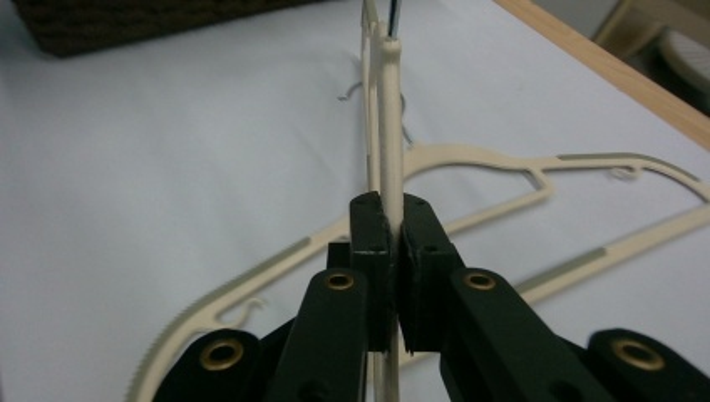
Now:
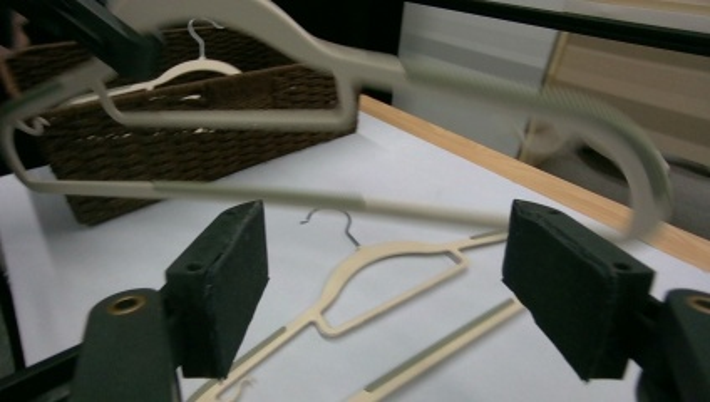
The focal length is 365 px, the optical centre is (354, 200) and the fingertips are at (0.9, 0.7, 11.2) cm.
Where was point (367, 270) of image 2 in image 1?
[421, 177]
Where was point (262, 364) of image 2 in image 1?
[277, 283]
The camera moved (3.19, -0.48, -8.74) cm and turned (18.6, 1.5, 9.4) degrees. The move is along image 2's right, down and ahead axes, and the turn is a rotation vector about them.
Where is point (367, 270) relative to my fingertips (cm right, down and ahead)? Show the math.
In image 1: (421, 177)
Lens distortion: small
With the camera's turn undone = (421, 177) rotated by (-18.6, -1.5, -9.4) degrees = (418, 287)
Parallax in x = 418 - 367 = 51 px
Pixels from centre = 418 - 354 = 64 px
Depth = (focal length × move right - pixels from centre × move ahead) / parallax = (365 × 3.19 - 64 × (-8.74)) / 51 = (1164.35 - (-559.36)) / 51 = 1723.71 / 51 = 33.8 cm
Right of the camera = (x - centre x) × depth / focal length = (367 - 354) × 33.8 / 365 = 1.2 cm
Down from the camera = (y - centre y) × depth / focal length = (270 - 200) × 33.8 / 365 = 6.5 cm
Offset = (right, down, depth) - fingertips = (1.2, 6.5, 33.8) - (0.9, 0.7, 11.2) = (0.3, 5.8, 22.6) cm
Between the fingers? no
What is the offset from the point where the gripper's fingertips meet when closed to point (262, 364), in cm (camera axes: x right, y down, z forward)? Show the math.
In image 1: (277, 283)
Lens distortion: small
With the camera's turn undone = (277, 283) rotated by (-18.6, -1.5, -9.4) degrees = (282, 438)
Parallax in y = 438 - 364 = 74 px
Pixels from centre = 438 - 200 = 238 px
Depth = (focal length × move down - pixels from centre × move ahead) / parallax = (365 × (-0.48) - 238 × (-8.74)) / 74 = (-175.2 - (-2080.12)) / 74 = 1904.92 / 74 = 25.7 cm
Right of the camera ≈ -6.5 cm
Down from the camera ≈ 11.7 cm
Offset = (right, down, depth) - fingertips = (-6.5, 11.7, 25.7) - (0.9, 0.7, 11.2) = (-7.4, 11.0, 14.5) cm
Between the fingers? no
